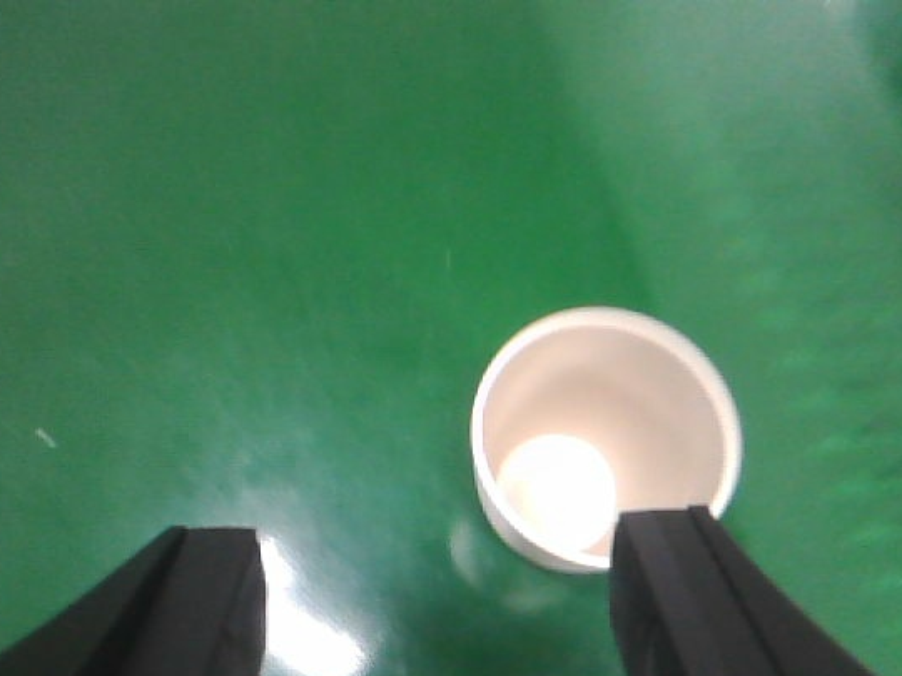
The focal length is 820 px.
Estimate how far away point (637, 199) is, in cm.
40.2
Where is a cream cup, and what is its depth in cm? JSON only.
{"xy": [607, 434], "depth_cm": 33.1}
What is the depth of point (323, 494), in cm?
35.0
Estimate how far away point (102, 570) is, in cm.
33.8
